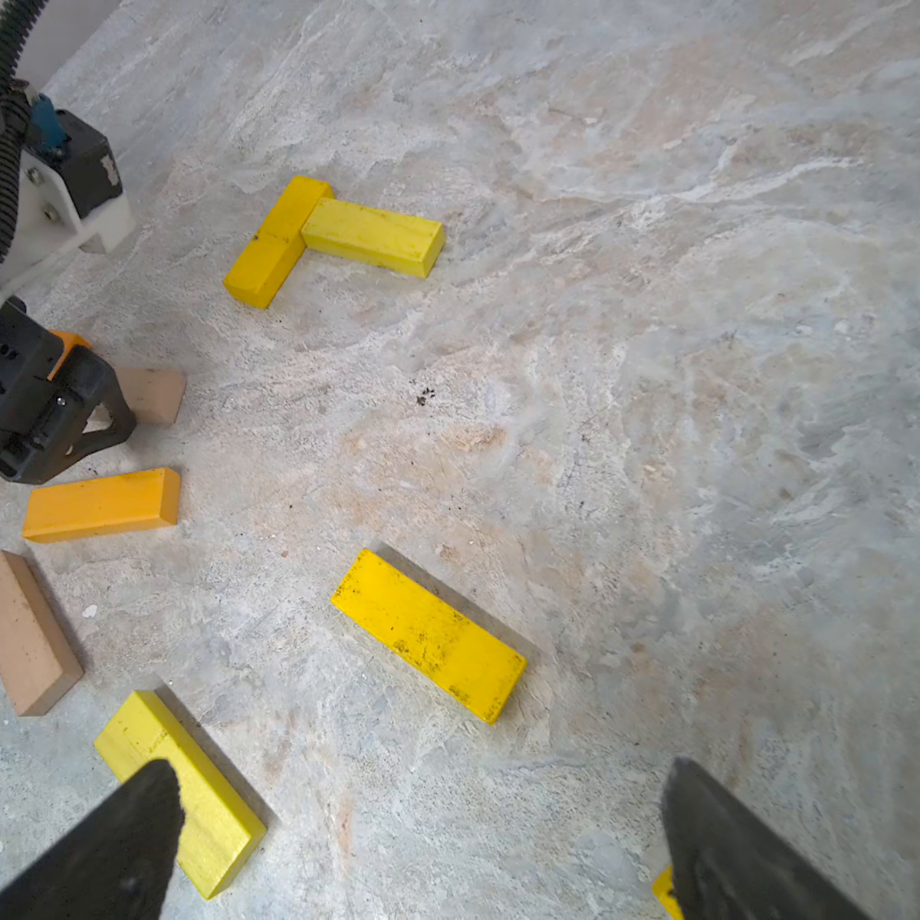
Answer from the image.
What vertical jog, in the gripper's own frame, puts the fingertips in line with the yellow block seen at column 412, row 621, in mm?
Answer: 70 down
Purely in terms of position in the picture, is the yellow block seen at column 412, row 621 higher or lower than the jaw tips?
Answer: higher
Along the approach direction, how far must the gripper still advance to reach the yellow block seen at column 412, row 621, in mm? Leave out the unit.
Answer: 125
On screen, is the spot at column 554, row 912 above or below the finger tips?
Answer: below
